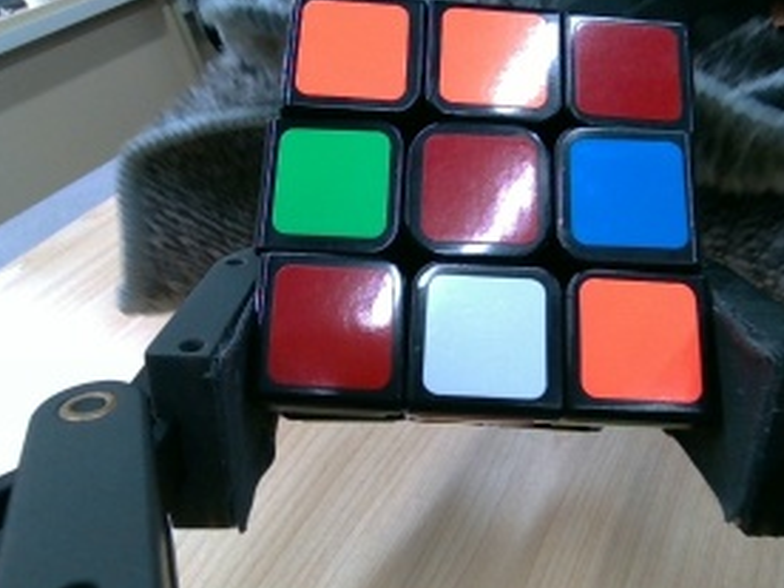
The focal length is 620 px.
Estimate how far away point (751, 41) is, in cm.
12.9
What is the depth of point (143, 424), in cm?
6.9
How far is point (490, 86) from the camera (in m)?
0.094
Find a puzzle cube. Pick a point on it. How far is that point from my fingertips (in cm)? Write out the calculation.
Where the fingertips would meet: at (452, 318), depth ≈ 11.4 cm
Puzzle cube: at (487, 200), depth ≈ 9.0 cm
Ahead = object depth − fingertip depth = 9.0 − 11.4 = -2.4 cm
Right of the fingertips ≈ 0.3 cm
Down from the fingertips ≈ -1.9 cm
Straight-line distance = √(ahead² + right² + down²) = √((-2.4)² + 0.3² + (-1.9)²) = 3.1 cm
